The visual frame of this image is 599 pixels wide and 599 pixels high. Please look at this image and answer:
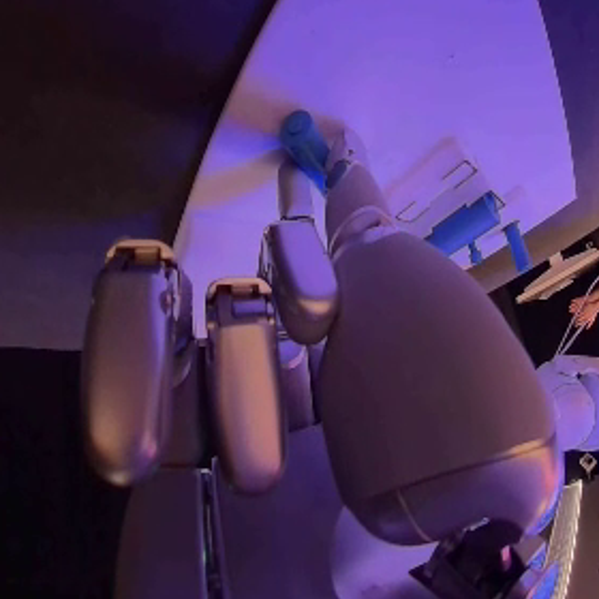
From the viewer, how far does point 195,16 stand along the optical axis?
0.07 m

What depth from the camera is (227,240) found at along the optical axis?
0.577 feet

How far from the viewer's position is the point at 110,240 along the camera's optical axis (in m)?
0.16

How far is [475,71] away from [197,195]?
5.55 inches

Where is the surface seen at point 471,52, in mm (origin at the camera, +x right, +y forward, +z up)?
(69, 84, 82)

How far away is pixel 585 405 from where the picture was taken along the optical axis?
0.24 meters

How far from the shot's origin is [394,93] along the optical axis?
0.334 ft

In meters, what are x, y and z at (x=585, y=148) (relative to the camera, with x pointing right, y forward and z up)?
(0.252, 0.154, 0.103)

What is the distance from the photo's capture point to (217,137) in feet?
0.36

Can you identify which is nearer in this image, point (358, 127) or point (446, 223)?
point (358, 127)

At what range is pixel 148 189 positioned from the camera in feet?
0.42

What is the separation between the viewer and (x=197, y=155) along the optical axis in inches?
4.62

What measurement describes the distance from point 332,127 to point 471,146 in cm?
9.0

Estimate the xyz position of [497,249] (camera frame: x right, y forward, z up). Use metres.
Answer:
(0.263, 0.319, 0.049)

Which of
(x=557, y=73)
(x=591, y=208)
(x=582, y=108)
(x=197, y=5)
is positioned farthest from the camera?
(x=591, y=208)

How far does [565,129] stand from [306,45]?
0.20m

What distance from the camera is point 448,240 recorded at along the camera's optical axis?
0.585 ft

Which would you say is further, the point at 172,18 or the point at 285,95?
the point at 285,95

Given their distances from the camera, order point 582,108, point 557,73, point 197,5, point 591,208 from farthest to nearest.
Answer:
point 591,208 → point 582,108 → point 557,73 → point 197,5

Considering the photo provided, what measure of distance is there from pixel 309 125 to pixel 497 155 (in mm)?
134

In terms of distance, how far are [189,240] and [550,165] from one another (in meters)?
0.28

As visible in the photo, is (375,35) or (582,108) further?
(582,108)

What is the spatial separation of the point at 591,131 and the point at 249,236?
282mm
